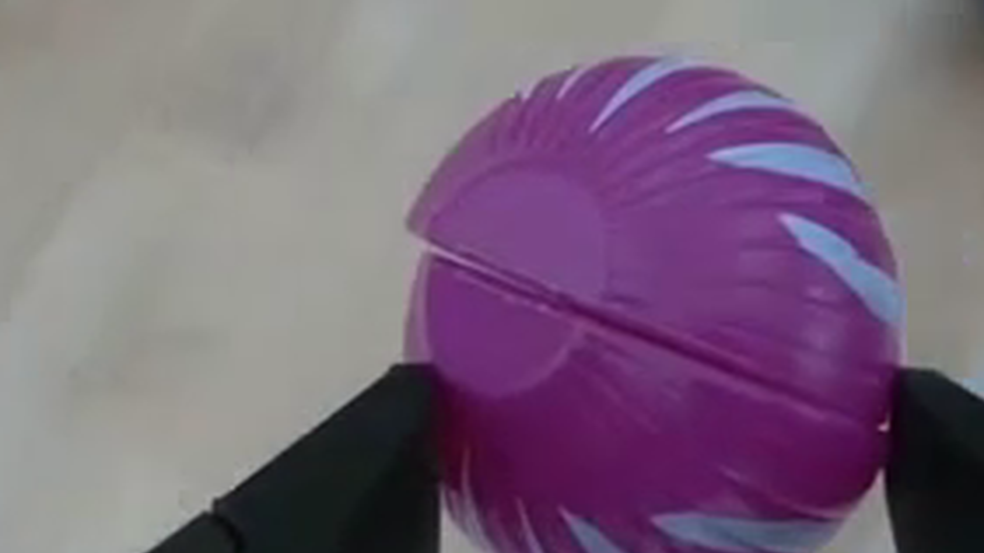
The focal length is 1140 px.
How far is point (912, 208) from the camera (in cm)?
25.4
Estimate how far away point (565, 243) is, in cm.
10.1
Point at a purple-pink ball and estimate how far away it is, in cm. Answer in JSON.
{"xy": [660, 306], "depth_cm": 9.7}
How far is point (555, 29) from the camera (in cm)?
25.8
